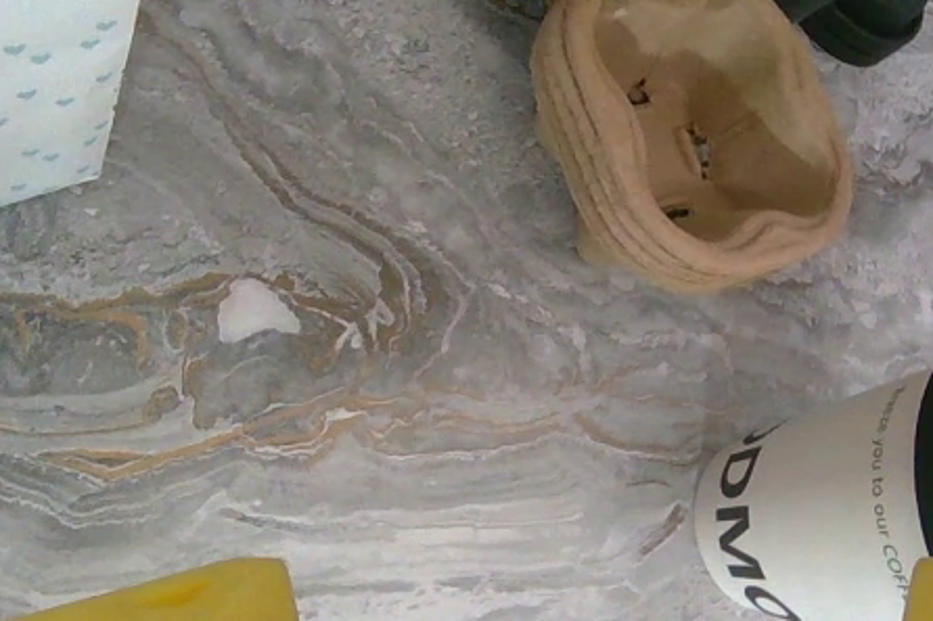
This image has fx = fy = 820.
Cropping slivers off the image's upper edge, which object is lost sooner, the takeout coffee at [850, 504] or the brown pulp cup carrier at [703, 139]?

the brown pulp cup carrier

Sweeping upward from the bottom border of the picture, would the takeout coffee at [850, 504] be reached before the brown pulp cup carrier at [703, 139]?

yes

Counting the takeout coffee at [850, 504] and the brown pulp cup carrier at [703, 139], how many lie further left in the image than the brown pulp cup carrier at [703, 139]: one or none?

none

Would the brown pulp cup carrier at [703, 139] get closer to the centre if the camera's view shifted right?

yes

If a perception system reported the takeout coffee at [850, 504]'s side relative to the gripper in the camera view without error, which side would it report, right or left?

right

